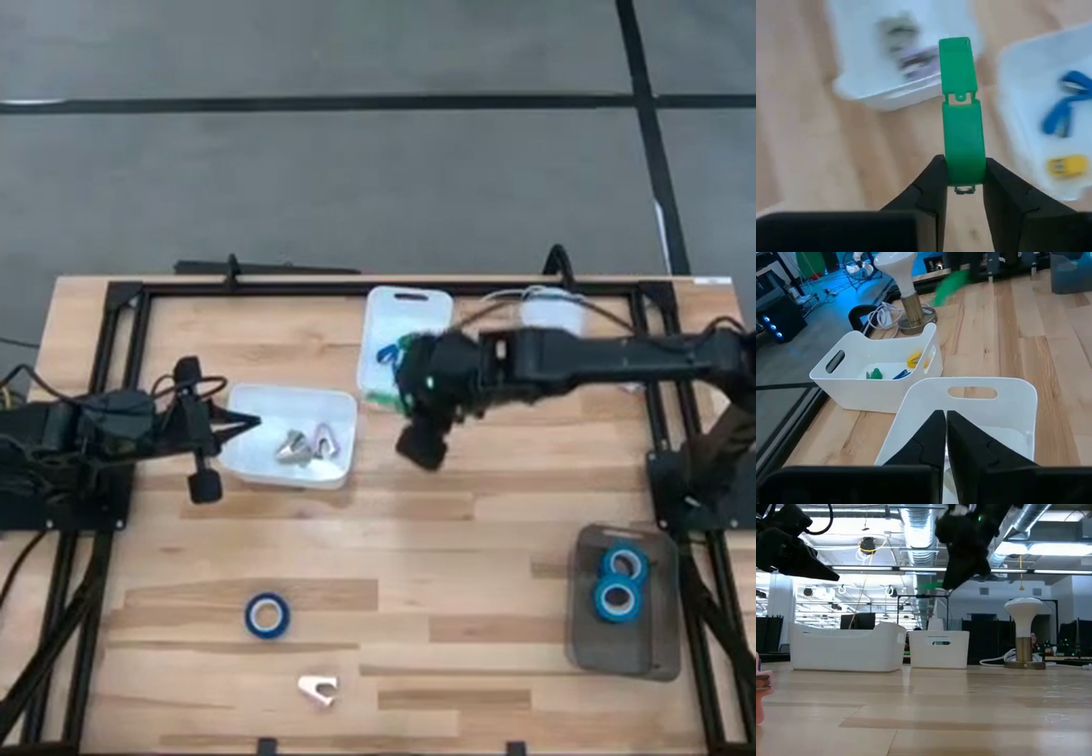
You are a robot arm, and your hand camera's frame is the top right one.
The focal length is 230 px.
Compute the depth of the green stapler near x=961, y=120 in camera coordinates.
Answer:
3.8 inches
Give me a length estimate for the green stapler near x=961, y=120.
Answer:
2.7 inches
How much jaw opening does the green stapler near x=961, y=120 require?
Answer:
0.6 inches
Can you measure the blue stapler near x=1067, y=111 to the green stapler near x=961, y=120?
Answer:
7.9 inches
